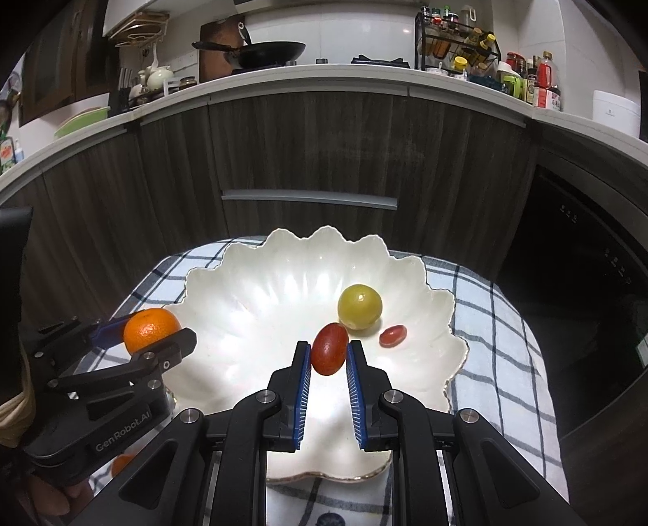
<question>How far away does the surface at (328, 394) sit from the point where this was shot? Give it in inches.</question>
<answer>I'd estimate 8.4 inches.</answer>
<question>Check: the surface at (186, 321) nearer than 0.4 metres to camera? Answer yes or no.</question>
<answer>Yes.</answer>
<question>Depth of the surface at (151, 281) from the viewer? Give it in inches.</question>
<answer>Depth: 13.4 inches.</answer>
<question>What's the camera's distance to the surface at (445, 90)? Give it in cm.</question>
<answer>Its depth is about 49.4 centimetres.</answer>
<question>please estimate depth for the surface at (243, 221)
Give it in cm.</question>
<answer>Estimated at 86.8 centimetres.</answer>
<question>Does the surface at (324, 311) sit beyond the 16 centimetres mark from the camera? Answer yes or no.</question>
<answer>Yes.</answer>
